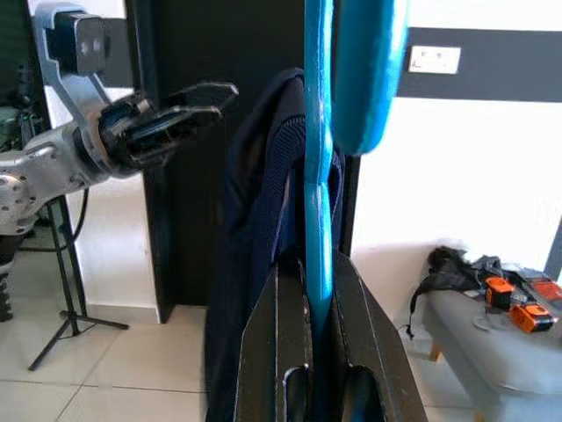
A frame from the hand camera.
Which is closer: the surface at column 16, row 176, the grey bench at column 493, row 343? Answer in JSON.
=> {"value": "surface at column 16, row 176"}
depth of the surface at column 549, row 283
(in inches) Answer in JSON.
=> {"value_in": 47.8}
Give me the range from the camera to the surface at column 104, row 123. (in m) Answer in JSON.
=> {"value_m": 0.290}
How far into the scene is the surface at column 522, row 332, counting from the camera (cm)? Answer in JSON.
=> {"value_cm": 102.0}
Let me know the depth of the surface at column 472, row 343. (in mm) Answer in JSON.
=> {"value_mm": 1013}
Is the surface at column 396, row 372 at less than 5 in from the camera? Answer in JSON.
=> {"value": true}
